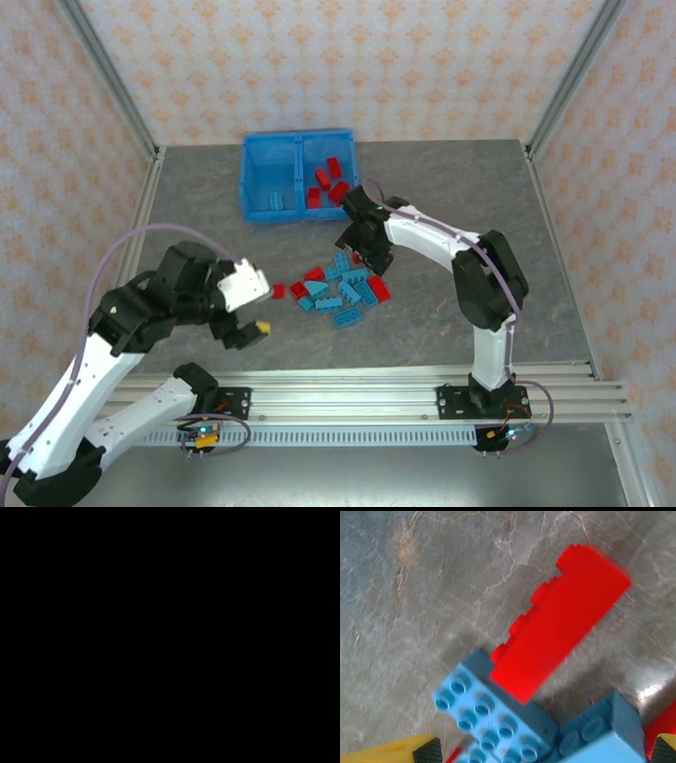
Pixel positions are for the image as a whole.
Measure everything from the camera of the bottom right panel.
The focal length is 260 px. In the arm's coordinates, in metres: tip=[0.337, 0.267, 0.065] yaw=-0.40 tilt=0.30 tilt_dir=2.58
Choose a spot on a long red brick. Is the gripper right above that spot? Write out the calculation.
Long red brick: at (559, 621)
Spot straight below the gripper: (571, 682)
Error right in the image ≈ 0.000 m
Error up in the image ≈ 0.042 m
Image right, in the arm's axes = (cos(yaw), sin(yaw)) = (cos(-0.40), sin(-0.40)) = (0.921, -0.389)
Image up, in the arm's axes = (-sin(yaw), cos(yaw)) = (0.389, 0.921)
Move = error right · image right + error up · image up = 0.000 · (0.921, -0.389) + 0.042 · (0.389, 0.921) = (0.016, 0.039) m
Goal = tip + move = (0.337, 0.267) + (0.016, 0.039) = (0.353, 0.306) m
Length of the move = √(0.016² + 0.039²) = 0.042 m
Lined up (within 0.02 m)? 0.042 ≥ 0.02, so no
